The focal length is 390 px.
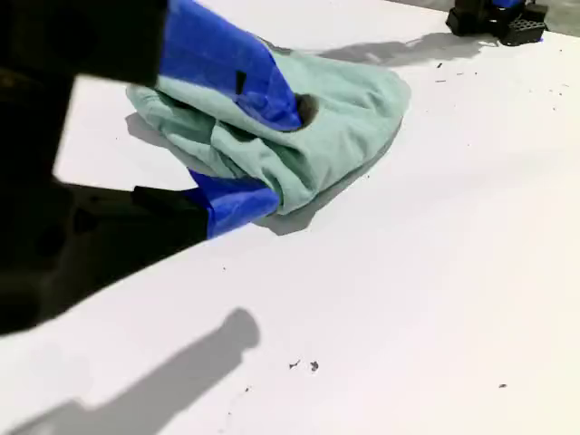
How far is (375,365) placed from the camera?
0.459ft

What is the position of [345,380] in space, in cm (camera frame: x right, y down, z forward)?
(1.2, 6.5, 13.6)

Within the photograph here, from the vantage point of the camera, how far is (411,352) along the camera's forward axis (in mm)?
144

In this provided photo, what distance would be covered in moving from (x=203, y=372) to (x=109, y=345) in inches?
1.39

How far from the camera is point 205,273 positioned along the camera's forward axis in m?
0.17

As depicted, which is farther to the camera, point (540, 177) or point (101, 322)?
point (540, 177)

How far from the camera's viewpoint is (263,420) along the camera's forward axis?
0.409ft

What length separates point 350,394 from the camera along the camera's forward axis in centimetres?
13.2

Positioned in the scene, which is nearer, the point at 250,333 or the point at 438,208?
the point at 250,333

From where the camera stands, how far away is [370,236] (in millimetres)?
186

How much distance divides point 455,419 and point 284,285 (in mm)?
78

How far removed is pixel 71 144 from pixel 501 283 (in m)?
0.23

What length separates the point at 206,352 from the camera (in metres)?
0.14

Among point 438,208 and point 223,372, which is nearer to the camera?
point 223,372

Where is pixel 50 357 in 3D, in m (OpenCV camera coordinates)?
(-0.088, 0.055, 0.135)

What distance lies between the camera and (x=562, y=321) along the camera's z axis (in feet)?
0.52

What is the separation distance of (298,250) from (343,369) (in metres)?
0.06

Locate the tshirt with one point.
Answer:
(335, 127)
